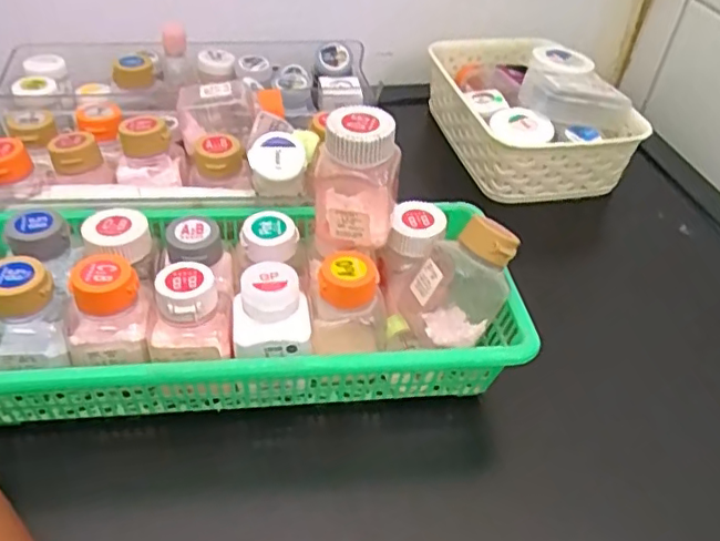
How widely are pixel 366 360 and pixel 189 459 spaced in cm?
12.2

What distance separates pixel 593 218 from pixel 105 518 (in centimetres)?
42.8

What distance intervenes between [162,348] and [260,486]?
4.11 inches

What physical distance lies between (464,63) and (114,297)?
0.450m

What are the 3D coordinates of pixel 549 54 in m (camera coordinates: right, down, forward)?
(0.173, -0.196, 0.581)

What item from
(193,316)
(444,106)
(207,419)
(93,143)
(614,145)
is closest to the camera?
(193,316)

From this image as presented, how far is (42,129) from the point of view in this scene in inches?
16.61

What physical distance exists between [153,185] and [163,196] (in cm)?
1.3

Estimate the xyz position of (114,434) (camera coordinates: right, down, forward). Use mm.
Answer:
(-133, 88, 345)

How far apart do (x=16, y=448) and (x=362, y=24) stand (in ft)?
1.910

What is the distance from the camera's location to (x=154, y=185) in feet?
1.333

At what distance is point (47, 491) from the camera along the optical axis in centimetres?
34.5

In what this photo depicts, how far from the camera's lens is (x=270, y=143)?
38.8 cm

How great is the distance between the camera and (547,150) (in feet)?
1.618

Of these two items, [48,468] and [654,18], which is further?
[654,18]

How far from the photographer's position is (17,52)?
54.2 cm

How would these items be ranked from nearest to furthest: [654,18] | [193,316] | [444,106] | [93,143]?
1. [193,316]
2. [93,143]
3. [444,106]
4. [654,18]

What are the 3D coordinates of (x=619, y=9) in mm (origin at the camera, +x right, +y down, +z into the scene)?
(280, -281, 688)

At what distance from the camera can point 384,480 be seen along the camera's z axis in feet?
1.268

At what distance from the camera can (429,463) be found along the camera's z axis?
1.271 feet

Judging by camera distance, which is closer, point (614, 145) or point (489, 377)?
point (489, 377)

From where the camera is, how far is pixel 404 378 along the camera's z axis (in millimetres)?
346
